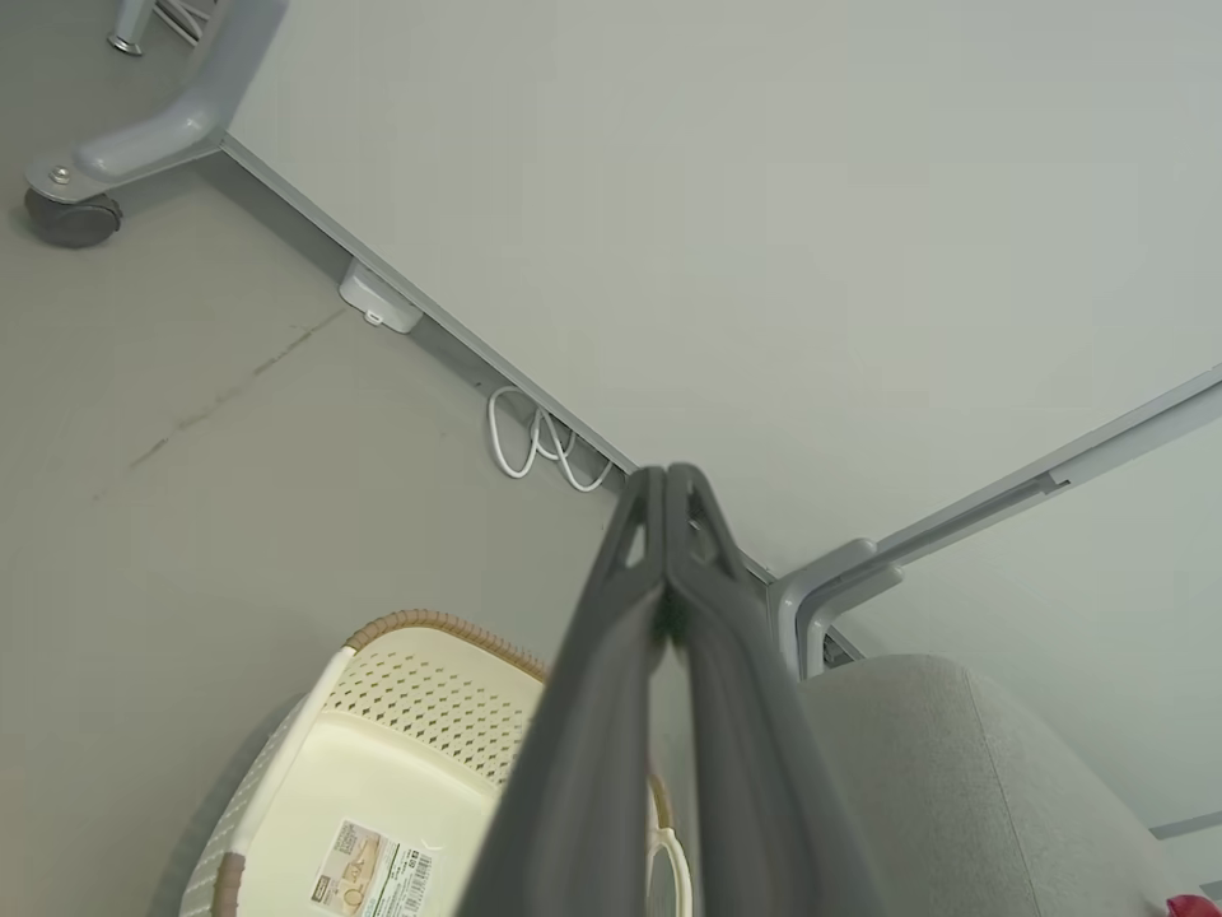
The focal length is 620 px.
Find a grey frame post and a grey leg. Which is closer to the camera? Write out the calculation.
Grey frame post: at (178, 135), depth: about 58.2 cm
Grey leg: at (133, 40), depth: about 68.9 cm
Compare the depths: 58.2 < 68.9
Closer: grey frame post
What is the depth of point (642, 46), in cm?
56.3
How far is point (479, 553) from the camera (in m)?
0.685
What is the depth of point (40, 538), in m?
0.410
